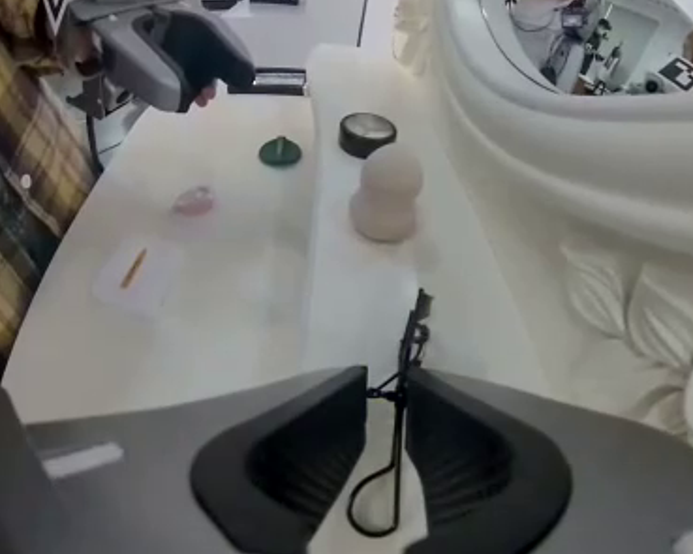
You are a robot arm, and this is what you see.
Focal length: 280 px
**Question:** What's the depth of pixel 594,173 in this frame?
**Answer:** About 7.6 cm.

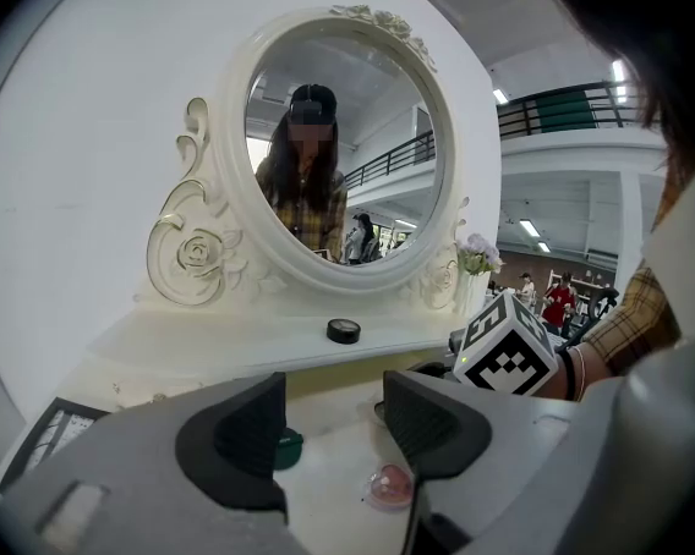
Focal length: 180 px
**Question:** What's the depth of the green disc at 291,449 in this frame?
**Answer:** About 14.7 cm.

